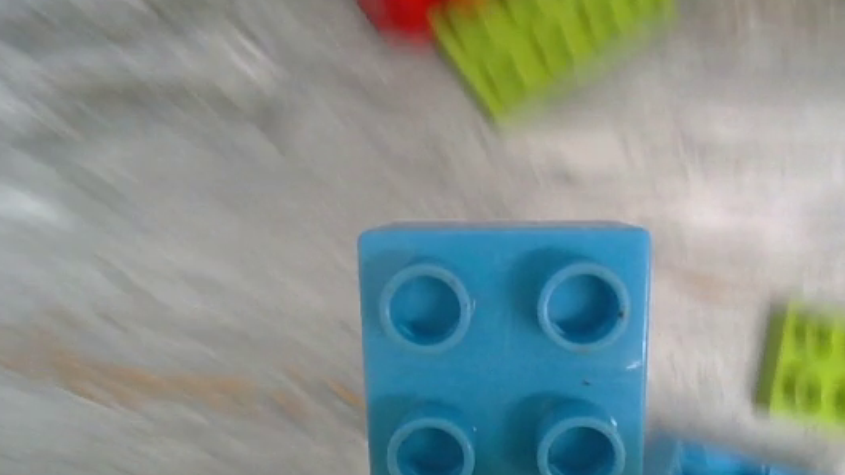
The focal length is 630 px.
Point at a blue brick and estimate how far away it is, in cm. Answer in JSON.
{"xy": [506, 335], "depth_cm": 6.3}
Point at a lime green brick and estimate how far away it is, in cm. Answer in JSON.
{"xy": [834, 369], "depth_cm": 17.6}
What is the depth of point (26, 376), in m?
0.16
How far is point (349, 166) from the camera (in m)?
0.17
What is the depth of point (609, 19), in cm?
17.4
